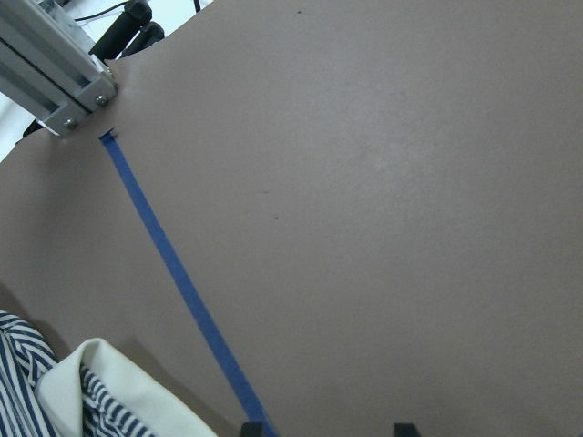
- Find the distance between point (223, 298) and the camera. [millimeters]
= 262
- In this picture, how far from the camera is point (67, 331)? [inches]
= 11.4
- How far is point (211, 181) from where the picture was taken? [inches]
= 11.8
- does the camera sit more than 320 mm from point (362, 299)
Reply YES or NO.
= NO
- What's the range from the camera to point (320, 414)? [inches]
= 8.6
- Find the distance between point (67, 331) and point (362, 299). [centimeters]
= 20.3
